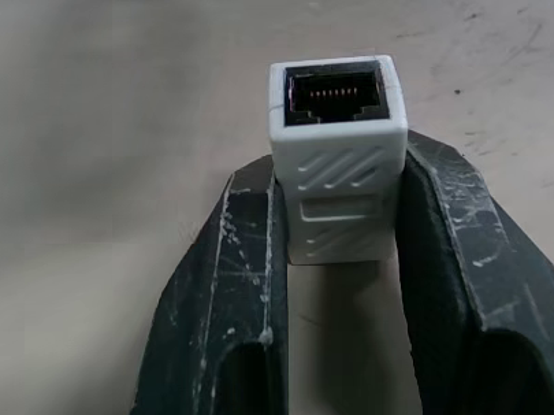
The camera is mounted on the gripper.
(1) How long is the white coupler at its longest point? In cm, please. Say it as you would aloud.
Solution: four centimetres
(2) the white coupler how wide
In cm, please. Say it as you would aloud.
Solution: two centimetres
